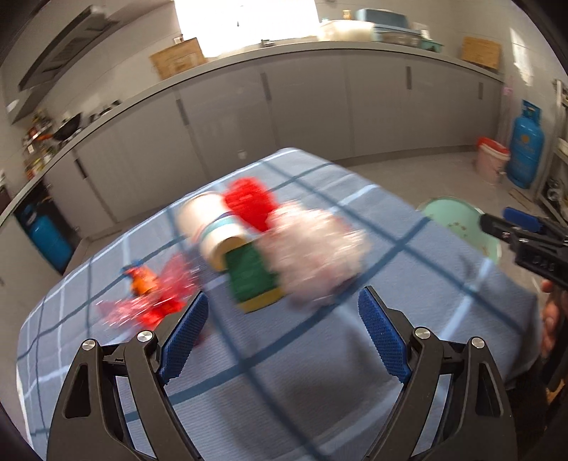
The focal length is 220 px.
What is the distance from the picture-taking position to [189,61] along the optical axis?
100.0 centimetres

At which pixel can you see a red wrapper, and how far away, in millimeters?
(156, 301), 195 millimeters

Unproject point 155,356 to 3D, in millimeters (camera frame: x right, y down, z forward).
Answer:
(-47, 47, 63)

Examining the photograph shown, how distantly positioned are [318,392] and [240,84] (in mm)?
1134

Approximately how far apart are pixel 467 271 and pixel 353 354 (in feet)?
0.53

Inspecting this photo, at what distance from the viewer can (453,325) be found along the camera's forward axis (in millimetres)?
147

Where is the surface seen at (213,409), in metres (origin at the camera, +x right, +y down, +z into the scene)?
(-0.060, 0.156, 0.140)

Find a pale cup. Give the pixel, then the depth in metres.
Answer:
(213, 231), 0.232 metres

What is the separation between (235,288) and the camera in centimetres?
20.3

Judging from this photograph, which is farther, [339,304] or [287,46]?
[287,46]

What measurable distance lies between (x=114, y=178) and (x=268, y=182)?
1247mm

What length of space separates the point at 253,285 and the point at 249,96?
1.02 meters

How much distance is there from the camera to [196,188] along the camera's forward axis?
1.23 m

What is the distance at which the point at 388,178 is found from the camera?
1141mm

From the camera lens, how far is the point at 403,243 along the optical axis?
0.23 metres

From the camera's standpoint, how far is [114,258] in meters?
0.31

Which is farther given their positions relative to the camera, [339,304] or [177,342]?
[339,304]

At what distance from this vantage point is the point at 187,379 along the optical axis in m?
0.16

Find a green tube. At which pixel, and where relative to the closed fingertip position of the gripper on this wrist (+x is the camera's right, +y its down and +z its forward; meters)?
[252, 277], offset (-0.028, 0.008, 0.079)
